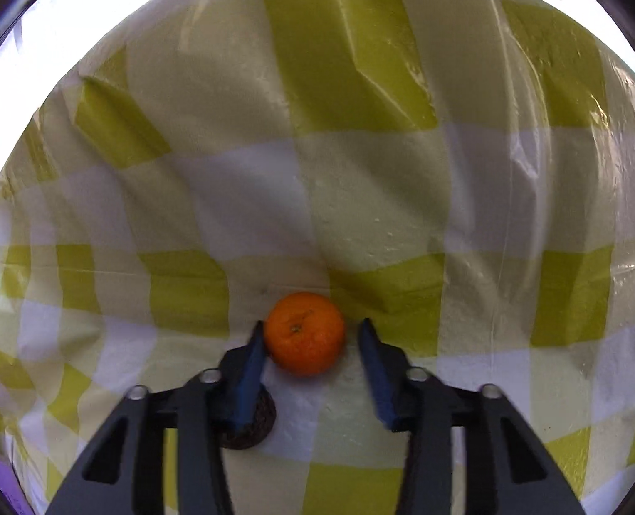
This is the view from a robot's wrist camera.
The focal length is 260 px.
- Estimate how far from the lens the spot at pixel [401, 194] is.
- 83mm
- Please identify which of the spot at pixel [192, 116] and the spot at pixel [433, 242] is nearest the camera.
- the spot at pixel [192, 116]
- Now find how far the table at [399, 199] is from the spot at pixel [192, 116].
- 76mm
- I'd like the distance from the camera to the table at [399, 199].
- 84mm
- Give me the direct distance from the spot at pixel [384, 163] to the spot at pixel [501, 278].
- 75mm
